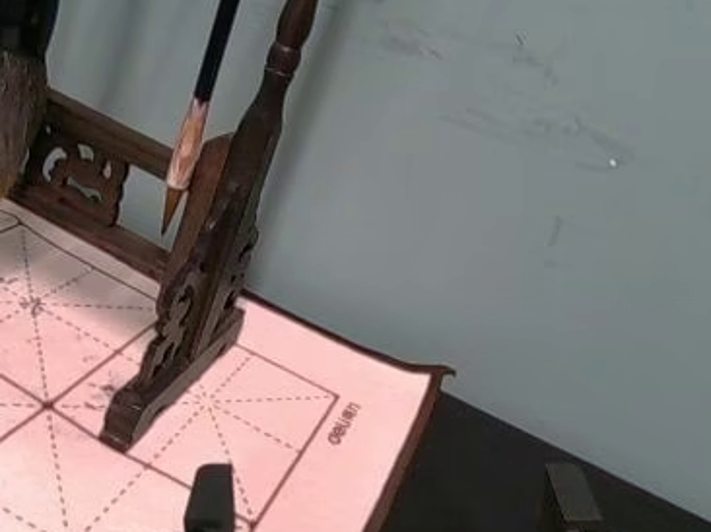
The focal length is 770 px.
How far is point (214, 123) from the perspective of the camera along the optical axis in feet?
1.386

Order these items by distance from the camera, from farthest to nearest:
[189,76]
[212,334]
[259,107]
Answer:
[189,76]
[212,334]
[259,107]

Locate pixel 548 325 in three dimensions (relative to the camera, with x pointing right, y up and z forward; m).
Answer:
(0.104, -0.032, 0.411)

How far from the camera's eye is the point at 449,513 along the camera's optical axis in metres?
0.344

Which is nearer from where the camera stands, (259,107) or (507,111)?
(259,107)

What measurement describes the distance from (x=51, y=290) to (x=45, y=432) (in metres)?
0.095

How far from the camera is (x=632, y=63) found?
14.00 inches

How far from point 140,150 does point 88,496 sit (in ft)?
0.449

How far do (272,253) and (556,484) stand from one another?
29.4 cm

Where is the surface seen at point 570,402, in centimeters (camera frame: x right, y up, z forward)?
(11.8, -7.5, 42.1)

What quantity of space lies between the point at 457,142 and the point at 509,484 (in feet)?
0.566

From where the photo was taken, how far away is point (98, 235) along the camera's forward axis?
335 millimetres

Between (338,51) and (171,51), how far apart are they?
96 millimetres

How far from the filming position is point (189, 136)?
294 millimetres

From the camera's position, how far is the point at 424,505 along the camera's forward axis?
342 mm

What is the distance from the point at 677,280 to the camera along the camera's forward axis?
15.13 inches

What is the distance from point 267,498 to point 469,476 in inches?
4.11

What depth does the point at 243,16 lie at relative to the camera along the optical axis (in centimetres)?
39.8

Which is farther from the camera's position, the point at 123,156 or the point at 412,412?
the point at 412,412

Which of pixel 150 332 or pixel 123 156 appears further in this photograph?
pixel 150 332

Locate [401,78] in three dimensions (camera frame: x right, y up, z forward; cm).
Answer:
(2.3, 9.6, 38.7)

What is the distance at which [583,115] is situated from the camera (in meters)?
0.370

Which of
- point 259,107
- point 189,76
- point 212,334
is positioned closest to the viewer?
point 259,107
